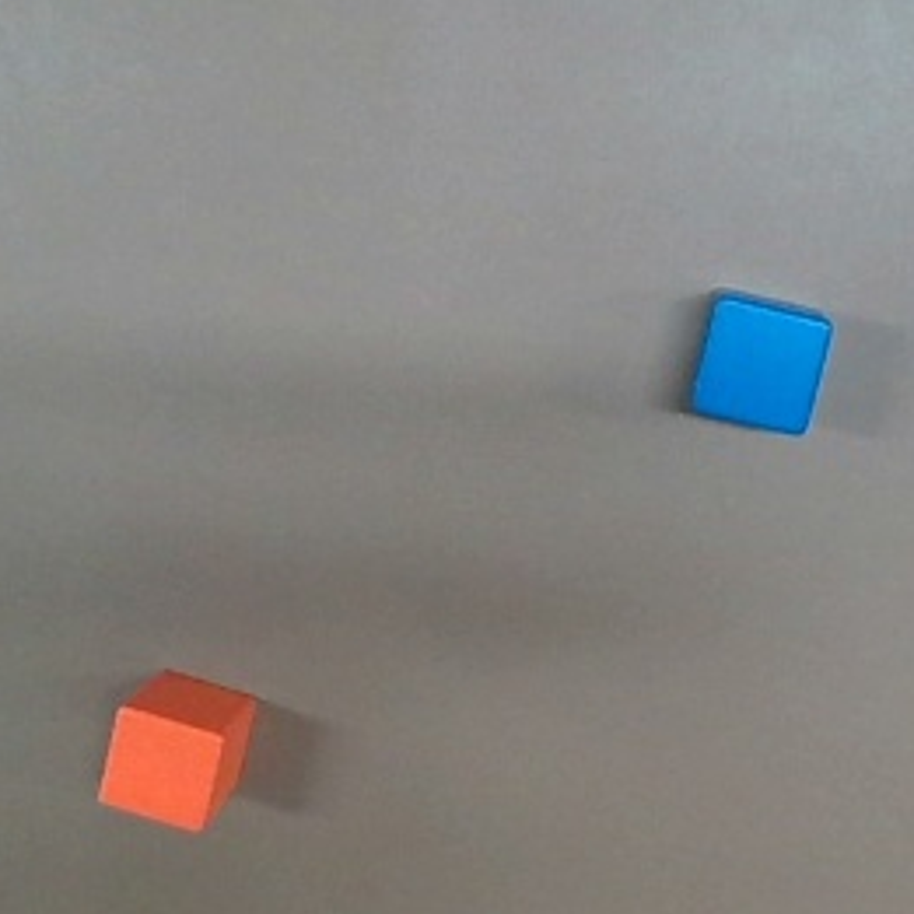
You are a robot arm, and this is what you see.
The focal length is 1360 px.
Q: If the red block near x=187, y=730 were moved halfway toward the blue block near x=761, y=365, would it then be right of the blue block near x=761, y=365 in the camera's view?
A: No
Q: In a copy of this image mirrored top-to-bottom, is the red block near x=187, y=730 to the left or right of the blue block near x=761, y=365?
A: Left
